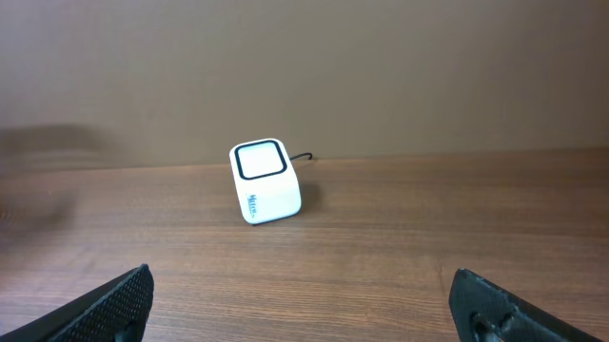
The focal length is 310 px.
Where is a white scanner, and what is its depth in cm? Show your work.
Location: (263, 170)
Opposite edges: (236, 186), (295, 174)
Apparent size = sqrt((295 - 236)^2 + (186 - 174)^2) = 60 px
Physical size ≈ 8.6 cm
Distance = focal length * physical size / apparent size = 310 * 8.6 / 60 = 44.4 cm
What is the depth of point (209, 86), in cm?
60.6
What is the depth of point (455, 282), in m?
0.093
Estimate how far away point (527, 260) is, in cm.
33.0
